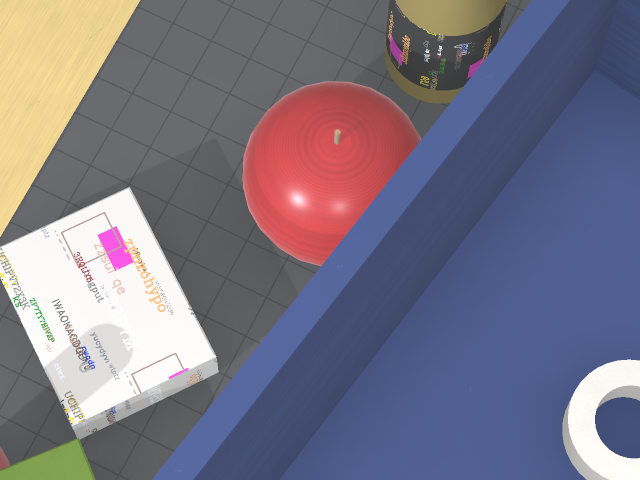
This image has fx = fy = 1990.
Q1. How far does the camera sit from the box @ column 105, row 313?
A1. about 85.5 centimeters

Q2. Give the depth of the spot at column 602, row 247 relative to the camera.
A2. about 89.3 centimeters

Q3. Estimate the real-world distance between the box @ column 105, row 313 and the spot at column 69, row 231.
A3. about 4.1 centimeters

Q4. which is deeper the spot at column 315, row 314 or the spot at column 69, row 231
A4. the spot at column 69, row 231

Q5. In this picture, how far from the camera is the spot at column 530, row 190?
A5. about 90.1 centimeters

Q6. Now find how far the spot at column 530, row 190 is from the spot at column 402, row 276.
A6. about 11.9 centimeters

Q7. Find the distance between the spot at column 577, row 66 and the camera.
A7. about 86.8 centimeters

